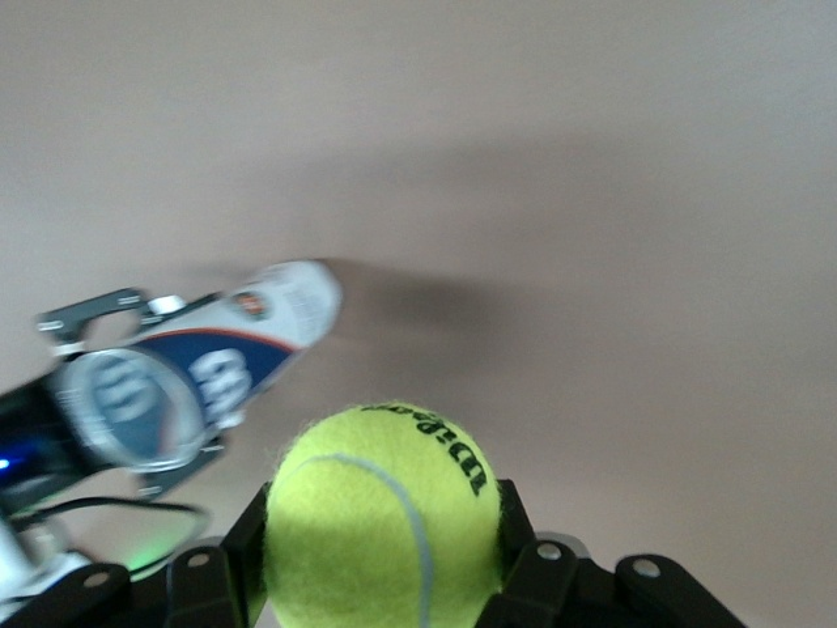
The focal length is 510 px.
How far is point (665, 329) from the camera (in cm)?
35.0
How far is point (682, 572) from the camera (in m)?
0.101
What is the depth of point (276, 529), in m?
0.128
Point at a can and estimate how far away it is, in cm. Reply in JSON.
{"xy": [196, 372], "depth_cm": 29.0}
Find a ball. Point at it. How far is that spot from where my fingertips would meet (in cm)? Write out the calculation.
Where the fingertips would meet: pixel (388, 500), depth ≈ 16.4 cm
Ball: pixel (383, 517), depth ≈ 11.9 cm
Ahead = object depth − fingertip depth = 11.9 − 16.4 = -4.5 cm
Right of the fingertips ≈ 0.2 cm
Down from the fingertips ≈ -1.2 cm
Straight-line distance = √(ahead² + right² + down²) = √((-4.5)² + 0.2² + (-1.2)²) = 4.7 cm
